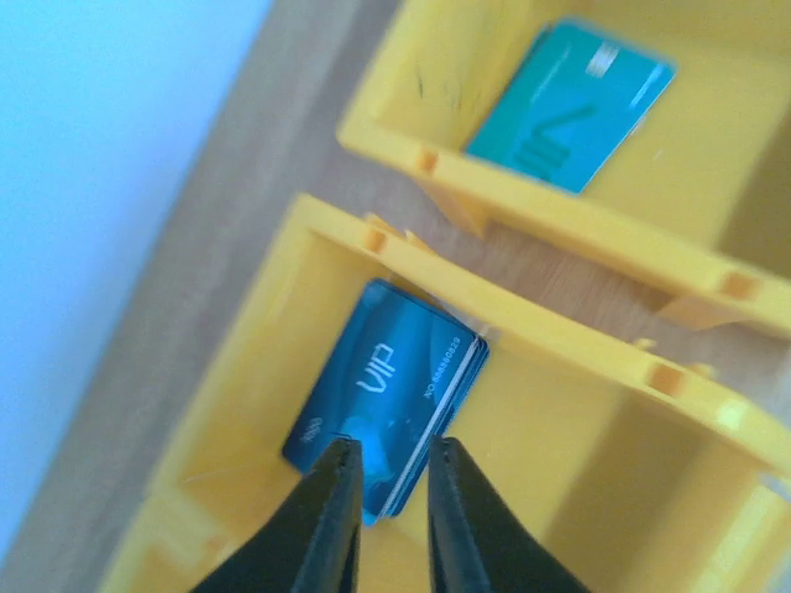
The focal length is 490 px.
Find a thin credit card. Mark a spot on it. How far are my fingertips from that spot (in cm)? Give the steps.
Where the fingertips would meet: pixel (394, 464), depth ≈ 9.5 cm
Thin credit card: pixel (583, 87), depth ≈ 20.6 cm
Forward = object depth − fingertip depth = 20.6 − 9.5 = 11.1 cm
Right of the fingertips ≈ 8.2 cm
Down from the fingertips ≈ -12.2 cm
Total distance = √(forward² + right² + down²) = √(11.1² + 8.2² + (-12.2)²) = 18.4 cm
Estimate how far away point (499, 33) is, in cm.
20.9
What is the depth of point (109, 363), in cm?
29.2
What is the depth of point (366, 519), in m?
0.20
